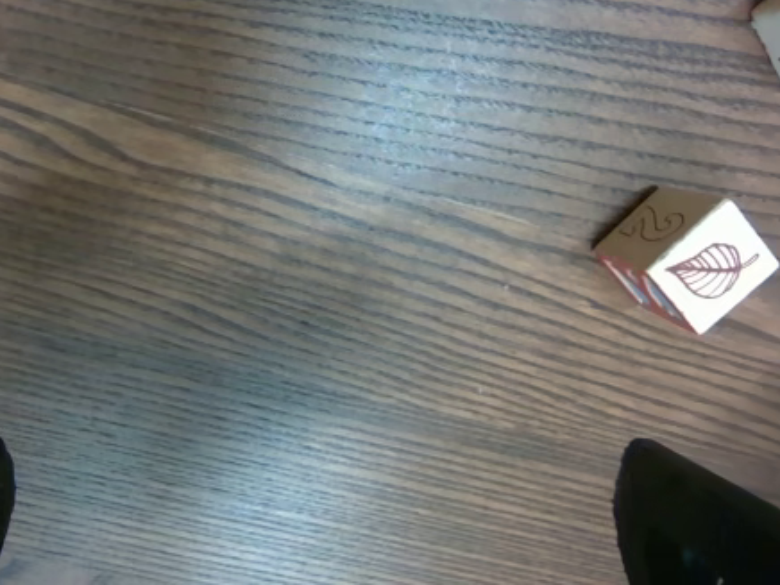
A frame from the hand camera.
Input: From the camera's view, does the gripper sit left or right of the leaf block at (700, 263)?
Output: Left.
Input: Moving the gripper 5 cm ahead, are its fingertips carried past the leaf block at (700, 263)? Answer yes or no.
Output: No.
